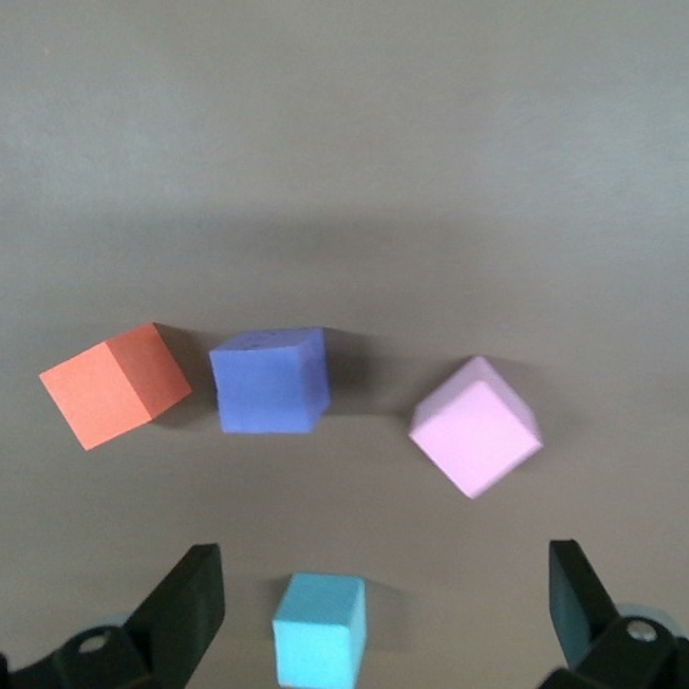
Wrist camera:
To list the orange block near 112,383 ahead of the light blue block near 320,630 when naming things across the image from one edge to the other, which edge, right or left, do you begin at?
Answer:
left
If this photo were printed on thin paper and held up to a light, would the orange block near 112,383 look to the right or left of the light blue block near 320,630 when seen from the front?
Answer:
left
Suppose the picture is drawn on a screen starting at its bottom row. Which shows up first, the orange block near 112,383 or the light blue block near 320,630?
Answer:
the light blue block
